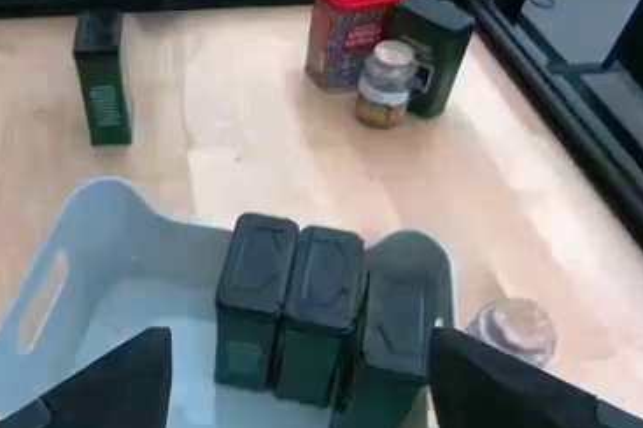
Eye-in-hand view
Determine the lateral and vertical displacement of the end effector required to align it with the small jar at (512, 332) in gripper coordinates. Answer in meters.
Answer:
right by 0.118 m, then down by 0.078 m
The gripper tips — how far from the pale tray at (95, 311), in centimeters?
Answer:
24.4 cm
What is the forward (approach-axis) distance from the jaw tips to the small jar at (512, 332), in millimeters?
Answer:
148 mm
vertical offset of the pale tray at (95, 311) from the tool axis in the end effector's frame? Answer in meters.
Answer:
down by 0.094 m
